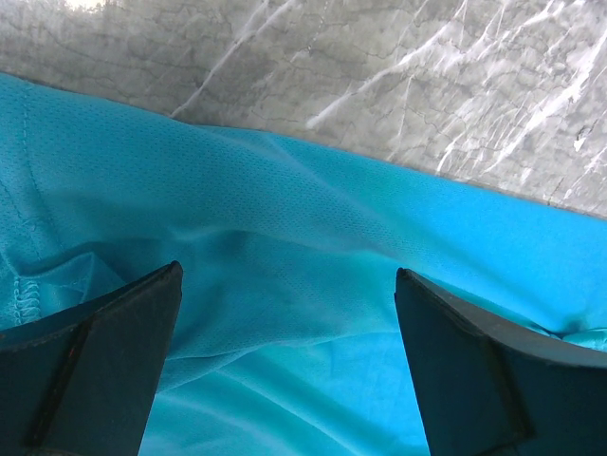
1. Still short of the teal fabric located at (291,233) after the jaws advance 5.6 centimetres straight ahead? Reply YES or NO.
NO
